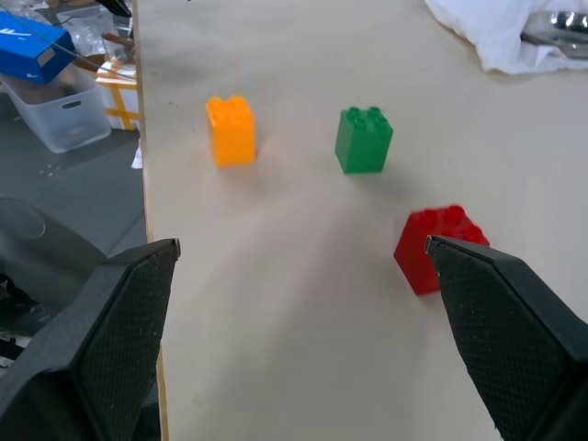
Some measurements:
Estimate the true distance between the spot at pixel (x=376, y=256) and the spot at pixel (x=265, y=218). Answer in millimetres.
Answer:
75 millimetres
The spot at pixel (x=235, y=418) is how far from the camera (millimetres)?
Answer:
153 millimetres
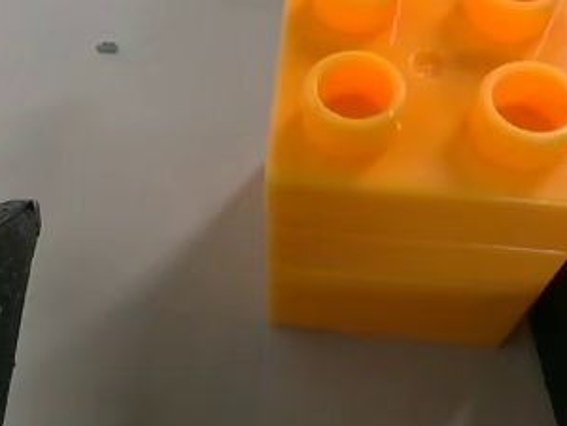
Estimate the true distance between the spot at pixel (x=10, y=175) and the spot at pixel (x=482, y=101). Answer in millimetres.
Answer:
77 millimetres
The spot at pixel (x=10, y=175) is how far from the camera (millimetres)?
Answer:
117 millimetres
